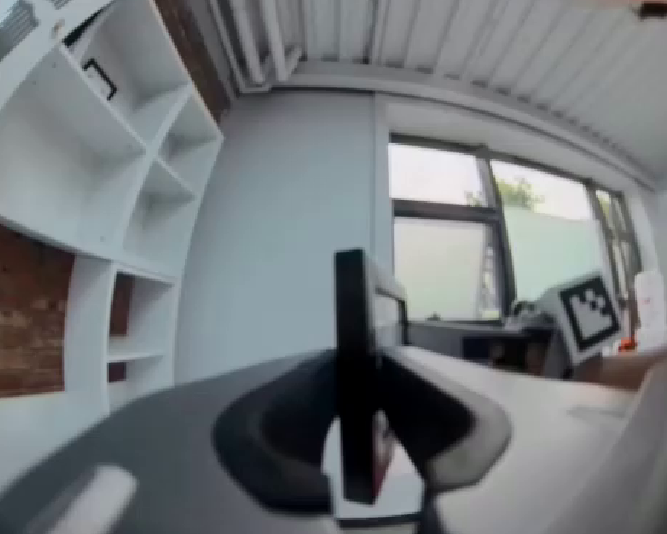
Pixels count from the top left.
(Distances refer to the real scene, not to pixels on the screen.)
the spot at pixel x=214, y=264 → the spot at pixel x=311, y=235 length - 53 cm
depth to the spot at pixel x=214, y=264 - 108 cm
closer: the spot at pixel x=443, y=200 or the spot at pixel x=311, y=235 - the spot at pixel x=311, y=235
farther one between the spot at pixel x=310, y=61 and the spot at pixel x=188, y=235 - the spot at pixel x=310, y=61
farther one between the spot at pixel x=159, y=167 and the spot at pixel x=294, y=391 - the spot at pixel x=159, y=167
the spot at pixel x=443, y=200 to the spot at pixel x=294, y=391 straight line - 187 cm
